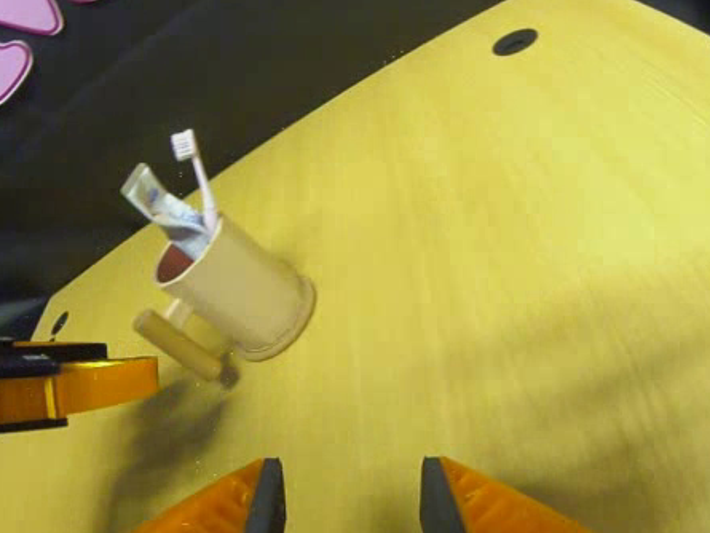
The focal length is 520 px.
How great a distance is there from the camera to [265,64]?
1.950 ft

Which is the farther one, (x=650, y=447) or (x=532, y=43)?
(x=532, y=43)

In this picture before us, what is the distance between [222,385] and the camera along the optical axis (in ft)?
1.302

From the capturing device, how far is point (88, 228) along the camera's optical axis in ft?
2.502

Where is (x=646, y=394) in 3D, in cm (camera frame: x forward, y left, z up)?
(19.9, -13.3, -6.7)

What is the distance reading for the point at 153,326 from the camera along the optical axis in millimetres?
334

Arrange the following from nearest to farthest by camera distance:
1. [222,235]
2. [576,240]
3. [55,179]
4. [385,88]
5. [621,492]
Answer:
1. [621,492]
2. [576,240]
3. [222,235]
4. [385,88]
5. [55,179]

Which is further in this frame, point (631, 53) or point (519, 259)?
point (631, 53)

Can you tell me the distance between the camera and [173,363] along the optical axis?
469mm

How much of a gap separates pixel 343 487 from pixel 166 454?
19.8 centimetres

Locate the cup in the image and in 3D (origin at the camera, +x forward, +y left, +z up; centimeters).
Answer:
(246, 294), at (36.4, 7.8, -2.3)

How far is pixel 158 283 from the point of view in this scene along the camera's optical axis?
0.352m

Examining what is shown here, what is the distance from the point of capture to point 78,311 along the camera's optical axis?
0.747 metres

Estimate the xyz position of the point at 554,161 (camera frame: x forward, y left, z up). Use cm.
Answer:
(33.7, -14.2, 8.2)

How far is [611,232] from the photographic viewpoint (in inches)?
10.59

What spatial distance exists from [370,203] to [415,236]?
82mm

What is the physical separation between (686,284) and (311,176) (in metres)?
0.409

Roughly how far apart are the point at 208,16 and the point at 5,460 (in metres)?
0.786
